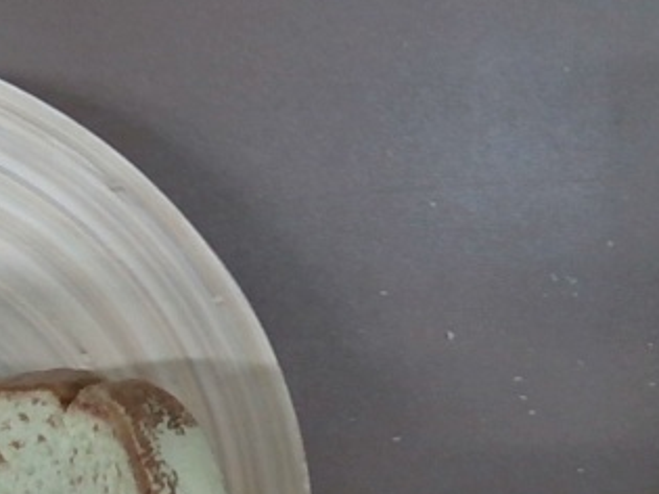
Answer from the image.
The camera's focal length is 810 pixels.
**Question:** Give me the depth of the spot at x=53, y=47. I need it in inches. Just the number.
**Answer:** 10.2

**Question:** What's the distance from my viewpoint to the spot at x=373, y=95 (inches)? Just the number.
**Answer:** 10.8

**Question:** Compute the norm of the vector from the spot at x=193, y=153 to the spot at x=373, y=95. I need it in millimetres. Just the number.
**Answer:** 63

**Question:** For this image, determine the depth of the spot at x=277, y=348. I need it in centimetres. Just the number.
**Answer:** 27.1

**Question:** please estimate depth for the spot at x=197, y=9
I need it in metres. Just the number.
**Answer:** 0.266

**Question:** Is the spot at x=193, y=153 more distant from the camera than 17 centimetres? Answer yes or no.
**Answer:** yes

